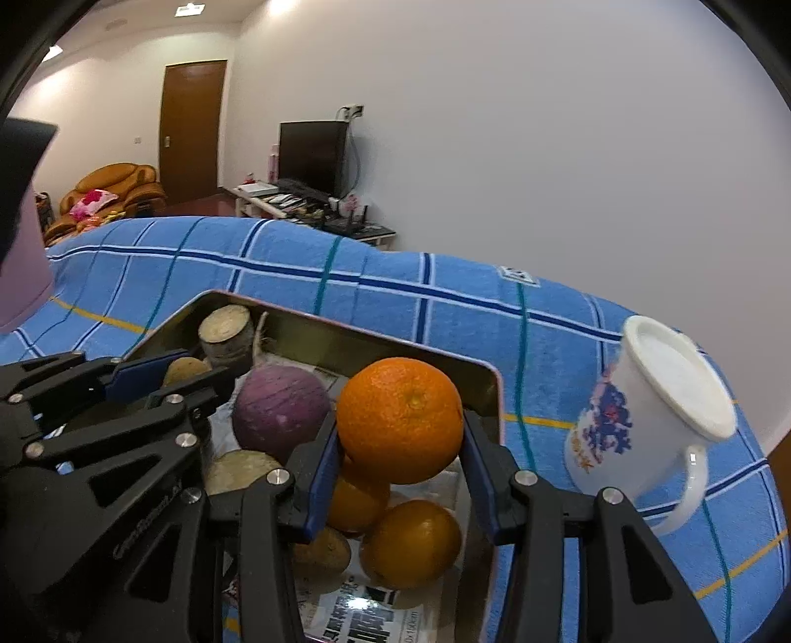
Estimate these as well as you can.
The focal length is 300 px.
Operator: The big orange near (x=399, y=411) is not as close as the white printed mug near (x=633, y=418) to which side edge of the photo, right or left?
Robot: Right.
Operator: Suppose the robot spins its wrist half a turn around the camera's viewing axis. Would the big orange near (x=399, y=411) then appear left or right of the white printed mug near (x=633, y=418)?
Robot: Right.
